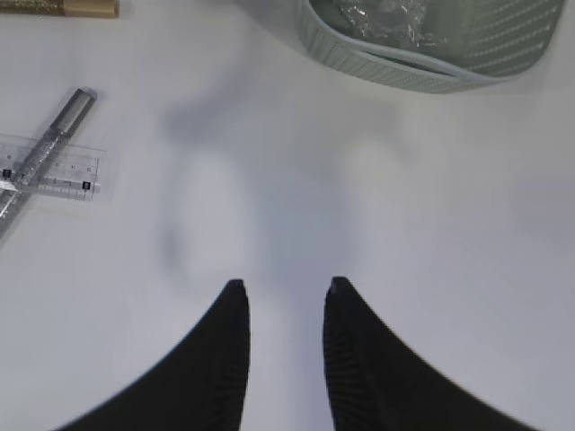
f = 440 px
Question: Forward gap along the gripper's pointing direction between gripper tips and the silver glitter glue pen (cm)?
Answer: 18.0 cm.

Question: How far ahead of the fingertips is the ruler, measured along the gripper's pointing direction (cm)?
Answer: 18.5 cm.

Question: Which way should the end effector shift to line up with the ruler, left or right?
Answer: Left.

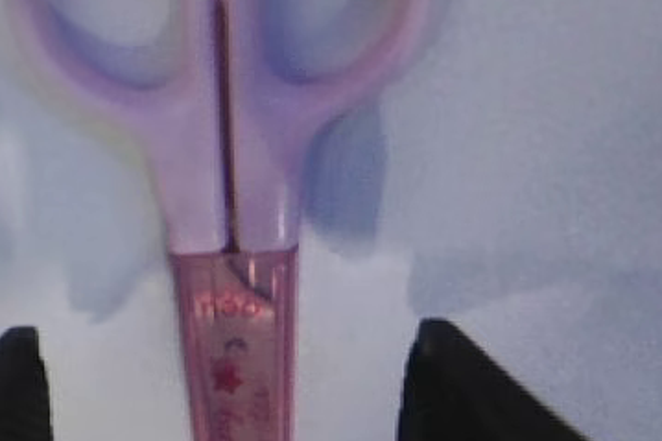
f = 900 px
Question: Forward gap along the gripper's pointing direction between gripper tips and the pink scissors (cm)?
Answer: 1.7 cm.

